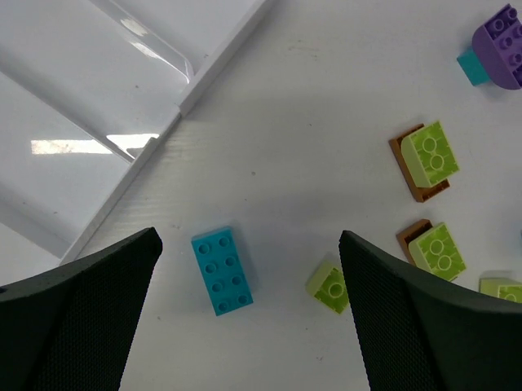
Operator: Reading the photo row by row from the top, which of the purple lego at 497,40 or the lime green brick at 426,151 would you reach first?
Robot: the purple lego
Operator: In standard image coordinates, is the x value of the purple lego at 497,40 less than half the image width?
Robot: no
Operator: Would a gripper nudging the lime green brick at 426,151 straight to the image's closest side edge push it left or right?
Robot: right
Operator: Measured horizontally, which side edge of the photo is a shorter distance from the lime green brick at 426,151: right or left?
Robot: right
